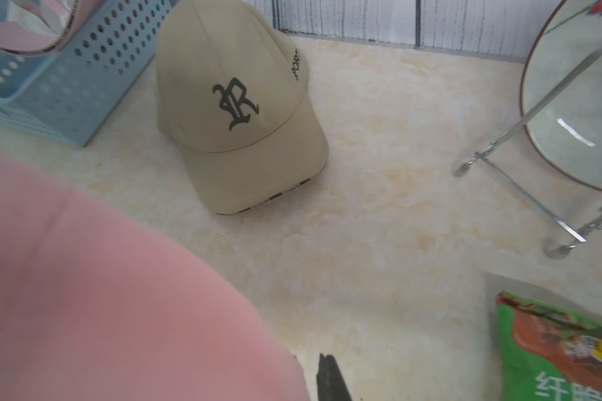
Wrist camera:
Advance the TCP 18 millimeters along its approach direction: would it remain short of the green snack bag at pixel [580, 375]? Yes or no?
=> Yes.
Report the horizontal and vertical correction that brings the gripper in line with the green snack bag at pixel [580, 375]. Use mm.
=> Right by 184 millimeters and down by 72 millimeters.
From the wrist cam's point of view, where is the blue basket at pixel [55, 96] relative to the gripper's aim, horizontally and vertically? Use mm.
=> Left by 306 millimeters and up by 87 millimeters.
